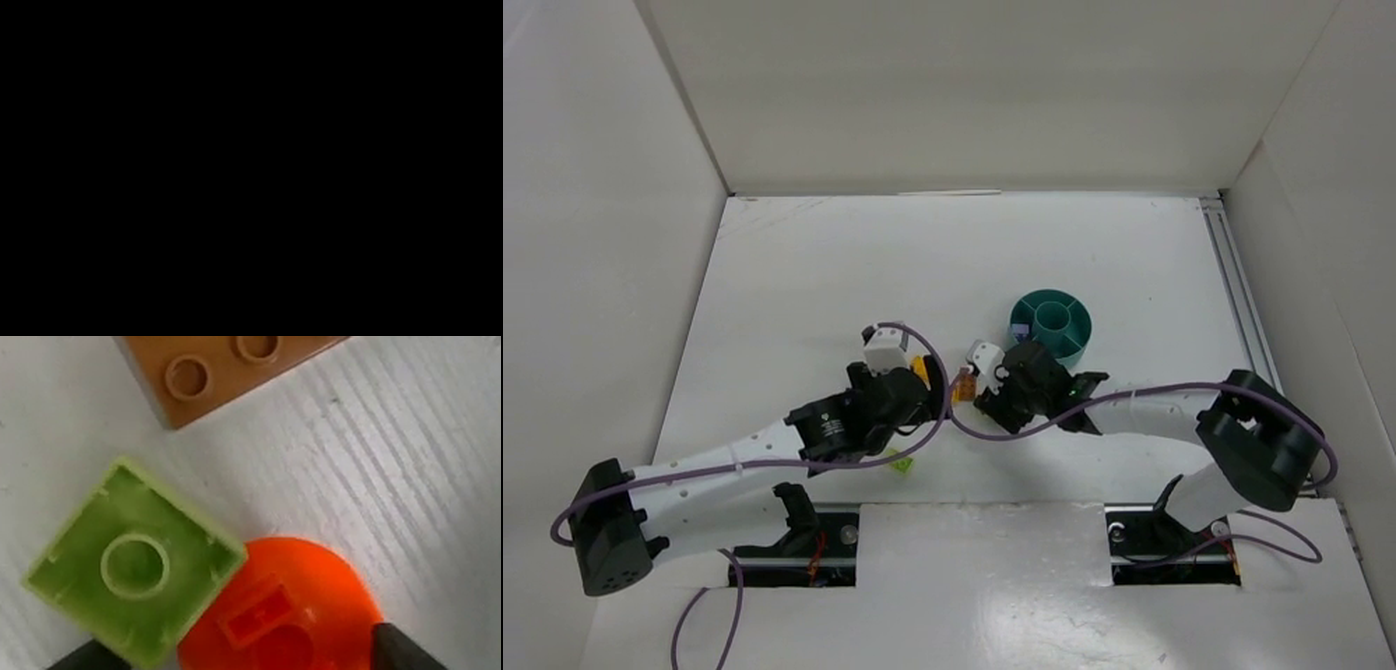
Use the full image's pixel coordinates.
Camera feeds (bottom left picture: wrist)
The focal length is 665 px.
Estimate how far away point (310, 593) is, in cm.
14.7
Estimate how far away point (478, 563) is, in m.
0.159
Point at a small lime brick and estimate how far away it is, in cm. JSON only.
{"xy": [138, 563], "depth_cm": 13.1}
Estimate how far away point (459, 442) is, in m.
0.153
